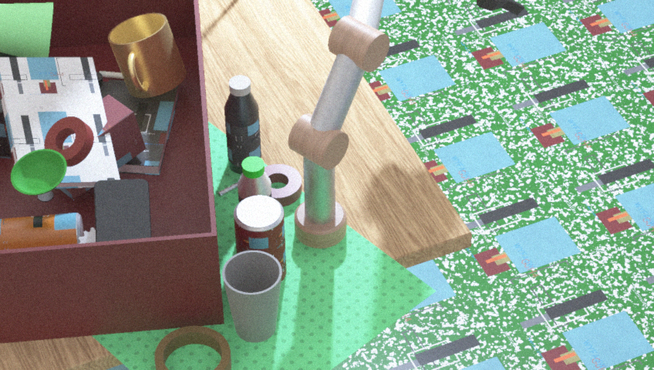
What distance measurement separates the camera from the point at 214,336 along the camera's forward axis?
2239mm

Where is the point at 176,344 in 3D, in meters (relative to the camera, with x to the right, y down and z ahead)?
(-0.197, 0.208, 2.248)

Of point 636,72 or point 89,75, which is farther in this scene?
point 636,72

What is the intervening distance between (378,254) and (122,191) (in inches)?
14.18

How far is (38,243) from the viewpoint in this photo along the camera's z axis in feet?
7.601

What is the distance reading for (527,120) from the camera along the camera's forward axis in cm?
349.6

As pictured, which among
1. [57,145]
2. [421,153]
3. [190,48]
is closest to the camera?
[57,145]

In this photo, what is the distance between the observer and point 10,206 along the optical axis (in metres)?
2.443

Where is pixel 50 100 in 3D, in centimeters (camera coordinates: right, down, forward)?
(-38.5, -11.8, 240.3)

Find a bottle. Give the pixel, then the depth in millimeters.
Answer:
[241,123], 2416 millimeters

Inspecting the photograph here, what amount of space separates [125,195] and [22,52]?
0.317 m

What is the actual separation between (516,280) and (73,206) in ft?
3.410

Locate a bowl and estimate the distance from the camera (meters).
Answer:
[38,172], 2.323 meters

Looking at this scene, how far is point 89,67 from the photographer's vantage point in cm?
245.7

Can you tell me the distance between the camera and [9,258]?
2.156 m

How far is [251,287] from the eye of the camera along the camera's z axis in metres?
2.268

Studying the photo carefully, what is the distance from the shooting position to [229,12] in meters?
2.749

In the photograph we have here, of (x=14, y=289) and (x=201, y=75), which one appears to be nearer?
(x=14, y=289)

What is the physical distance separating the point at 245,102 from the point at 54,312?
1.327ft
